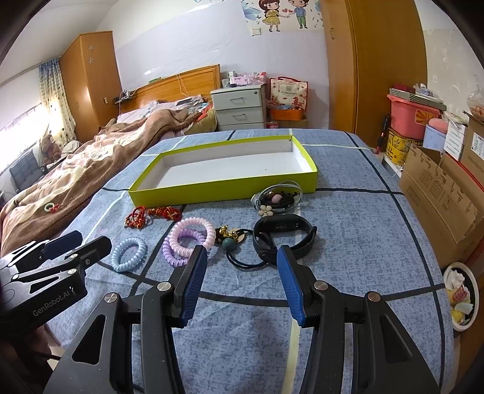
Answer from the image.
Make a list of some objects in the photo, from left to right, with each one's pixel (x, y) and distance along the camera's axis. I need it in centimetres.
1. blue spiral hair tie: [133, 262]; 17.5 cm
2. purple spiral hair tie: [168, 252]; 18.4 cm
3. pink spiral hair tie: [177, 248]; 17.8 cm
4. green shallow box: [237, 169]; 31.5 cm
5. black cord bracelet: [241, 265]; 16.6 cm
6. gray drawer cabinet: [243, 107]; 129.9 cm
7. black fitness wristband: [263, 244]; 16.9 cm
8. brown cardboard box: [302, 124]; 150.6 cm

